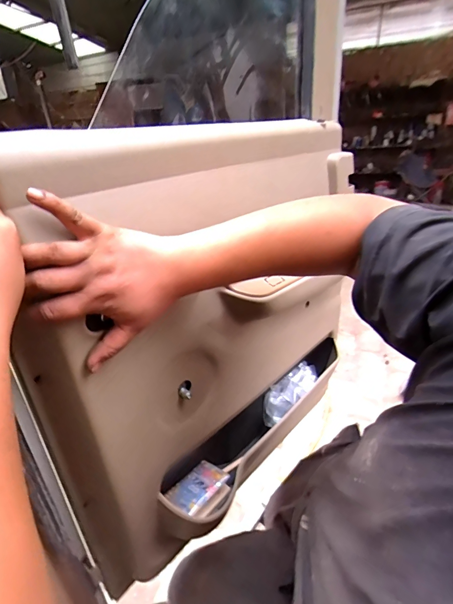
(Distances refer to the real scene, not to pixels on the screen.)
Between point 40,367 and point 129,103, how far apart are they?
1.010 ft

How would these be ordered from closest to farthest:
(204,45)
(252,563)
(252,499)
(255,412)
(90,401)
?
(90,401), (204,45), (252,563), (255,412), (252,499)

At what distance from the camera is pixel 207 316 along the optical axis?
0.477 meters

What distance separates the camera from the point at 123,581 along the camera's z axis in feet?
1.735

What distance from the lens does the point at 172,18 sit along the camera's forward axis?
384 millimetres

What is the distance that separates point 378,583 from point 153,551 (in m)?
0.422

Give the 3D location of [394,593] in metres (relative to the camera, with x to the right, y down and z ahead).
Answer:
(0.105, 0.182, 0.211)

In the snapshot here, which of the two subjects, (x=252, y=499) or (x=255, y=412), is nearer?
(x=255, y=412)

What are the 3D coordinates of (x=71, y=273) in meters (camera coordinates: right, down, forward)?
(-0.136, -0.025, 0.296)

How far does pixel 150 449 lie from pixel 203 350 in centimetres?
14.7

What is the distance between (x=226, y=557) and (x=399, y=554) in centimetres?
48.5

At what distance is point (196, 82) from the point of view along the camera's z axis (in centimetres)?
43.3

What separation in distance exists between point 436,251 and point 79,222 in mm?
311

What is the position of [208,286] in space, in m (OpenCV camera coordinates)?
(-0.020, -0.016, 0.359)

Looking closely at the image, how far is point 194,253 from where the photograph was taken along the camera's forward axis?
339mm

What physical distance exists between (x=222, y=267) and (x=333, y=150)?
0.415 meters

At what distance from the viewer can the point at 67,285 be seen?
29.6 cm

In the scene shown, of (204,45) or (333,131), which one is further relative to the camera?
(333,131)

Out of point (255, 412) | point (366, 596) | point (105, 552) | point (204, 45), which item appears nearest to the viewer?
point (366, 596)

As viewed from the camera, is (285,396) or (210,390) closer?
(210,390)

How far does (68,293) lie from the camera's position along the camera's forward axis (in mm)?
303

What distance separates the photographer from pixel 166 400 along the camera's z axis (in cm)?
45.9

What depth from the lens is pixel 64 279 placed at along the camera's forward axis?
0.294 meters
